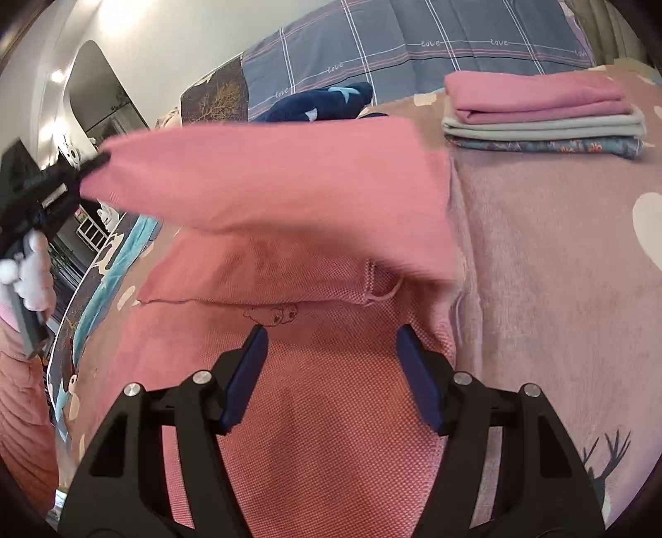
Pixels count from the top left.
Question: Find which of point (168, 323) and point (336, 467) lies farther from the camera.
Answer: point (168, 323)

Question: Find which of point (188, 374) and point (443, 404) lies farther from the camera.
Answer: point (188, 374)

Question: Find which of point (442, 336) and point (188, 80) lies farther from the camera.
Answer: point (188, 80)

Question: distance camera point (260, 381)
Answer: 0.140 m

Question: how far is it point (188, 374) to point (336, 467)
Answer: 0.142 m

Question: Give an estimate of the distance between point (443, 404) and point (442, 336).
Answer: 0.042 m

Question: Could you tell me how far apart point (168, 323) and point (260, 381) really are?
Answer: 0.156 m

